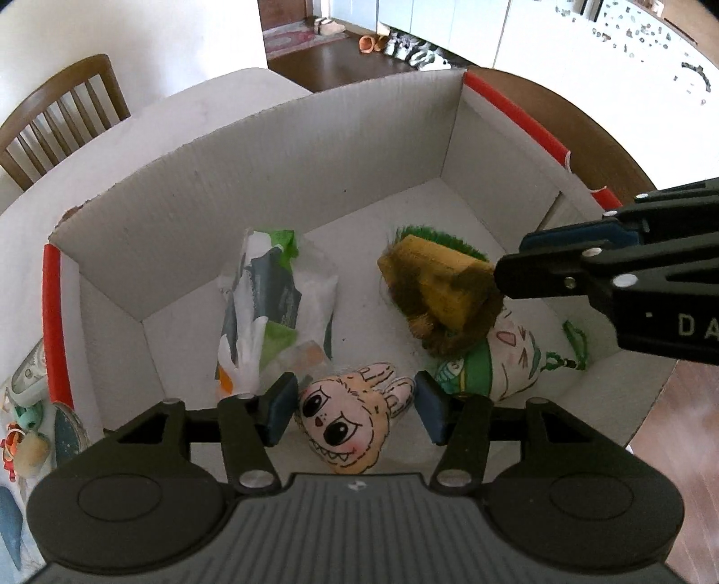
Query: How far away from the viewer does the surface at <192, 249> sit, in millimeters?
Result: 191 mm.
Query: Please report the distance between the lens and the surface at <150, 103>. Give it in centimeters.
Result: 78.1 cm.
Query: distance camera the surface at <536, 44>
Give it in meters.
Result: 1.032 m.
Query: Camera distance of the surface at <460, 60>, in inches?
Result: 59.3 in.
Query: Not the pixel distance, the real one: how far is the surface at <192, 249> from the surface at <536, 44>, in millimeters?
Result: 1672 mm.
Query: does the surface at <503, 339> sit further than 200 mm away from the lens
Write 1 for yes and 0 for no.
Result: 0
